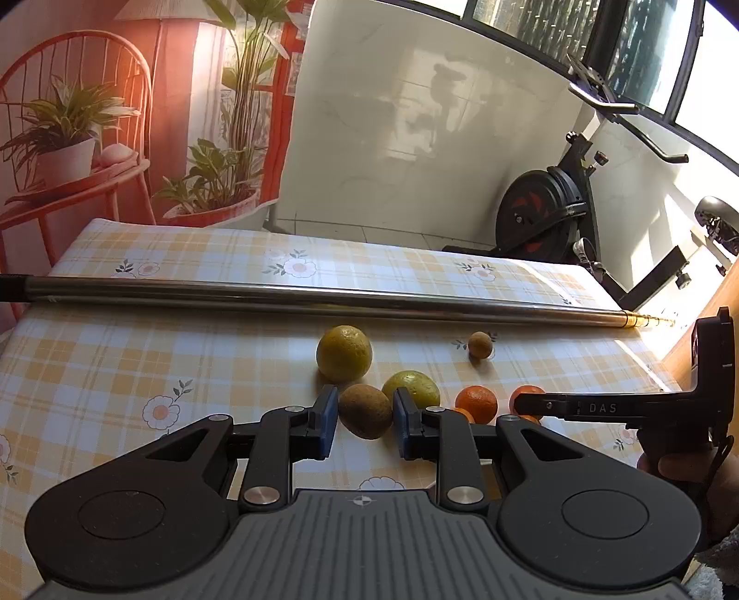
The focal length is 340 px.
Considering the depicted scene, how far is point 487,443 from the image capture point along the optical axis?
90 mm

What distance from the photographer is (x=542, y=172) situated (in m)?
1.154

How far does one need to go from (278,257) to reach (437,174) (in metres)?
1.212

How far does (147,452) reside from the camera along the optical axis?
0.230 feet

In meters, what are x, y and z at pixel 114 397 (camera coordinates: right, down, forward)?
(-0.198, 0.067, 0.218)

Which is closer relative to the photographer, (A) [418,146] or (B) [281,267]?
(B) [281,267]

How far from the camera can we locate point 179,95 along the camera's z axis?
0.613m

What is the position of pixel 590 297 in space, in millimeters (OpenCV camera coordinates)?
(411, -29, 526)

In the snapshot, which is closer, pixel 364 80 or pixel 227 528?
pixel 227 528

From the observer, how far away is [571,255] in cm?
108.2

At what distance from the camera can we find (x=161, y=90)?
0.562 meters

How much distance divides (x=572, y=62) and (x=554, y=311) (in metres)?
1.101

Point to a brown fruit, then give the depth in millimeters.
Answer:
(365, 411), 133 millimeters

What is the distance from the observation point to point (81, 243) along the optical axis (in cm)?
33.9

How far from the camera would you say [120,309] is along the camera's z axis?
28.1cm

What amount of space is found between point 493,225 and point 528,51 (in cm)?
88.8

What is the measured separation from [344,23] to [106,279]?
118.7cm

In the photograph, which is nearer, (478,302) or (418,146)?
(478,302)
